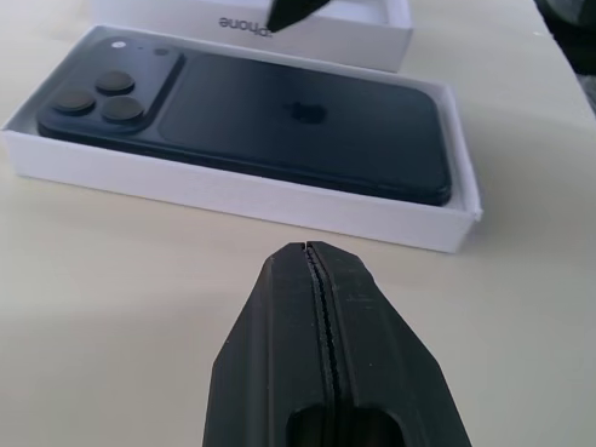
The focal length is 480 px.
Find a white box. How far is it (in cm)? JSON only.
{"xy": [120, 166], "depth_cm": 16.8}
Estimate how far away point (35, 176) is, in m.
0.180
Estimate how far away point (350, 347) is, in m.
0.064
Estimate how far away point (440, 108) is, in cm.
21.9
